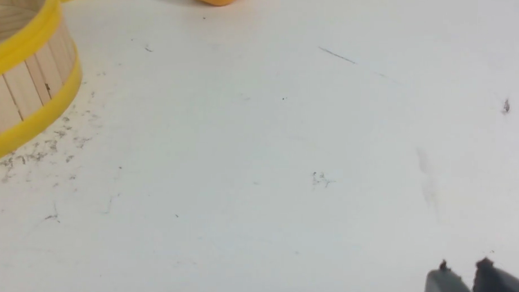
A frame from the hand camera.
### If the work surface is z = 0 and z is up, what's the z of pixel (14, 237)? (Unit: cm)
0.0

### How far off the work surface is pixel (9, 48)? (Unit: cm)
6.3

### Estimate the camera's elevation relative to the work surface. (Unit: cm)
21.9

